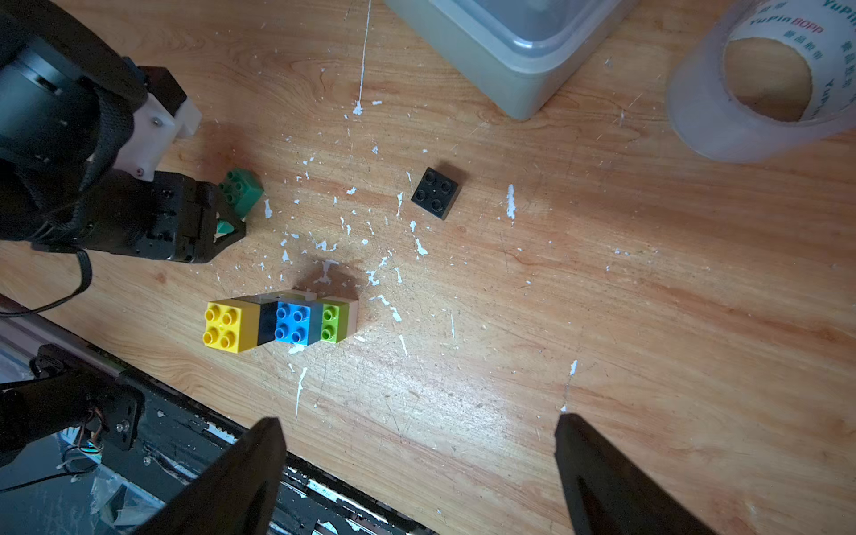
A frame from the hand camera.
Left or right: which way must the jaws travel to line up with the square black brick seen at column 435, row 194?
right
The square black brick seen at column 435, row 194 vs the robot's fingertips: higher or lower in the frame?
higher
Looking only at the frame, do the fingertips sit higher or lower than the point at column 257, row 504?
higher
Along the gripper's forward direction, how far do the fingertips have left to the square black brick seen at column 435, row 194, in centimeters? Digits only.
19.5
